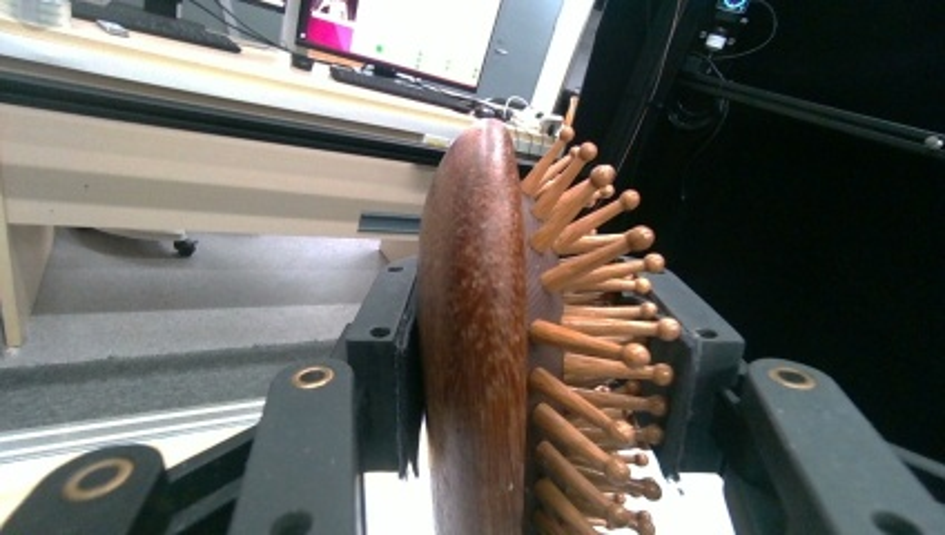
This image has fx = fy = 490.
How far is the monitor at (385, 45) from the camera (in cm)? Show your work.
Actual span ≈ 63.1 cm
Endpoints: (297, 45), (489, 45)
Span in the image = 489 - 297 = 192 px
Depth = focal length · actual span / span in the image = 490 · 63.1 / 192 = 161.0 cm
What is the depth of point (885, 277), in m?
0.976
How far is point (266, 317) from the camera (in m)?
1.540
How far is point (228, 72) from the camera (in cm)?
108.5
